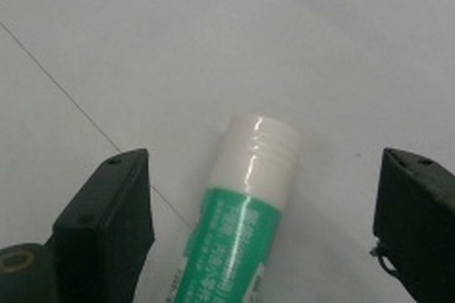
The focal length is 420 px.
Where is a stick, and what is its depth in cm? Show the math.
Location: (228, 280)
Edges: (188, 245), (263, 270)
Size in the image = √((263 − 188)² + (270 − 245)²) = 79 px
True size ≈ 2.3 cm
Depth = focal length × true size ÷ size in the image = 420 × 2.3 ÷ 79 = 12.2 cm
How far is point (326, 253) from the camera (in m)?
0.140
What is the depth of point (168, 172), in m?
0.153
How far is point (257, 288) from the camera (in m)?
0.122
